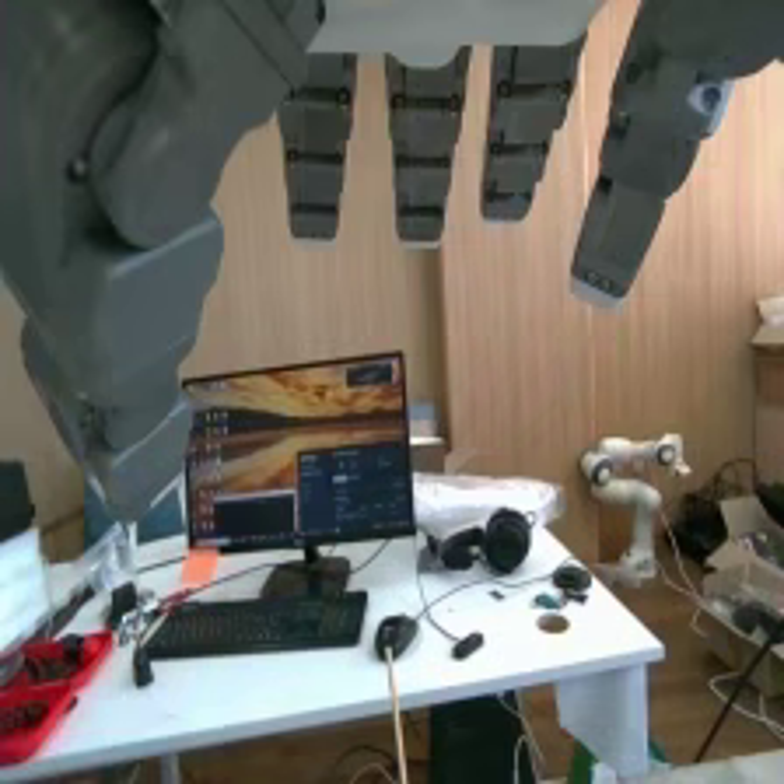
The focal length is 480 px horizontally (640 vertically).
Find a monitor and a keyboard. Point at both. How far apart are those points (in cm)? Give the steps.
Monitor: pixel (306, 460), depth ≈ 113.5 cm
Keyboard: pixel (194, 631), depth ≈ 98.3 cm
Difference across the image ≈ 32.3 cm
Depth difference = 113.5 - 98.3 = 15.2 cm
Total distance = √(difference across the image² + depth difference²) = √(32.3² + 15.2²) = 35.7 cm
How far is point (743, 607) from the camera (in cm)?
191.2
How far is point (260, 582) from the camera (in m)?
1.18
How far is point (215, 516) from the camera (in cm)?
114.3
